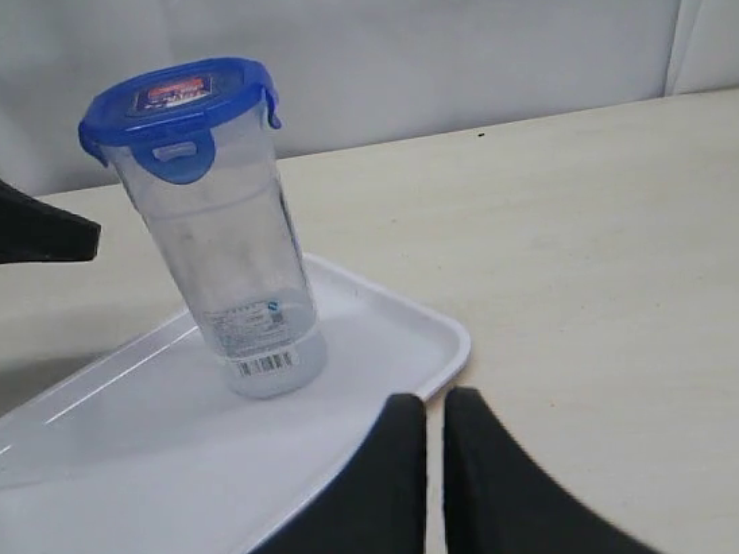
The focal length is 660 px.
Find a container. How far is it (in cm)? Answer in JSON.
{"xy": [242, 270], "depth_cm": 31.7}
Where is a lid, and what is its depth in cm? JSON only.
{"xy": [173, 97], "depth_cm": 27.9}
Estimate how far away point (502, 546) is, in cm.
6.7
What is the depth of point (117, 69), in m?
0.640
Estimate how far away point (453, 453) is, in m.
0.096
